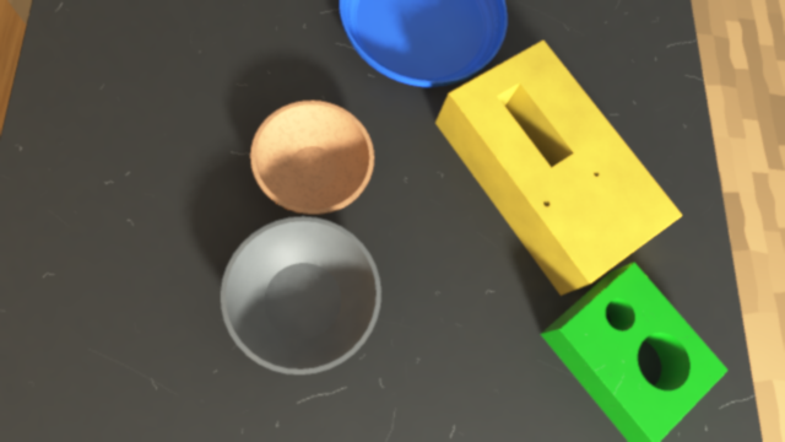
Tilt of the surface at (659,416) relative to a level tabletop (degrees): 0 degrees
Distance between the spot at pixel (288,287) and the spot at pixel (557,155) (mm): 214 millimetres
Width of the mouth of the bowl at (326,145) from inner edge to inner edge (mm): 78 millimetres
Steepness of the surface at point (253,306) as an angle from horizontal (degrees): 43 degrees
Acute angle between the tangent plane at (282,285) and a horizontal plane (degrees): 0 degrees
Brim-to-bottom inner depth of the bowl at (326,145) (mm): 22 millimetres
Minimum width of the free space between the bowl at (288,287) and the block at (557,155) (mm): 108 millimetres
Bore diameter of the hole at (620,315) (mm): 21 millimetres
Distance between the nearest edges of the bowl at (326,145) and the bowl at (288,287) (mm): 8 millimetres
